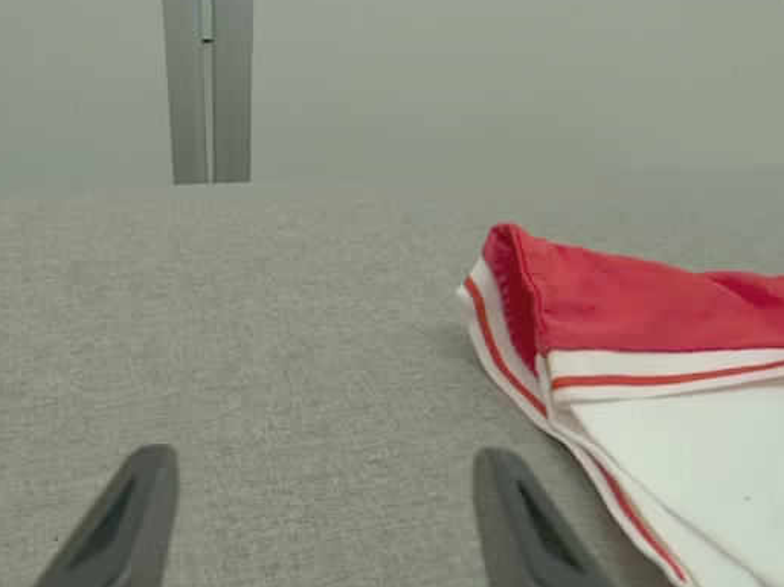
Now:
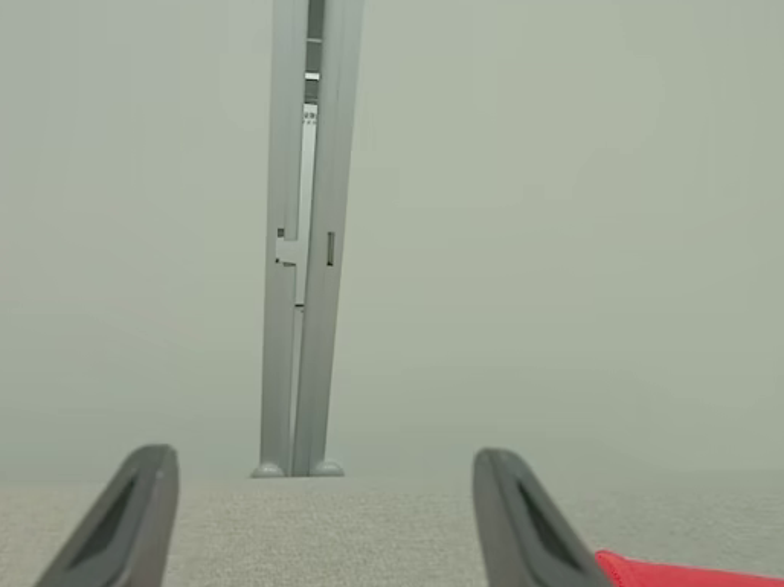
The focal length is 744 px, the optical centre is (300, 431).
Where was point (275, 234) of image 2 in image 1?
out of view
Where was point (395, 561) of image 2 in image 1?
[336, 254]
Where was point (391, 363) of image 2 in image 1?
[323, 63]
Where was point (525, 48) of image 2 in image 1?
out of view
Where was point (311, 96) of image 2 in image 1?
out of view
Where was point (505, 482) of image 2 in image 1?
on the gripper
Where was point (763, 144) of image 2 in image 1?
out of view
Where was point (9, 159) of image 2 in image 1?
out of view
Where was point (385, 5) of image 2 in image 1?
out of view
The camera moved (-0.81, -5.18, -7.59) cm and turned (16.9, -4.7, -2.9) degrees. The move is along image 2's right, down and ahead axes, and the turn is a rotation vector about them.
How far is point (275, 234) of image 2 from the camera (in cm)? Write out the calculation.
Match in image 1: out of view, so can't triangulate
Depth by eye ≈ 76.6 cm
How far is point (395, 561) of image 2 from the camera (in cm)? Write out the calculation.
Match in image 1: (336, 254)
Lens distortion: small
With the camera's turn undone = (336, 254) rotated by (-16.9, 4.7, 2.9) degrees = (400, 480)
Shift in y = 480 - 561 = -81 px
Pixels from centre = 480 - 431 = 49 px
Depth = (focal length * move down - pixels from centre * move ahead) / shift = (744 * (-5.18) - 49 * (-7.59)) / (-81) = (-3853.92 - (-371.91)) / (-81) = -3482.01 / (-81) = 43.0 cm
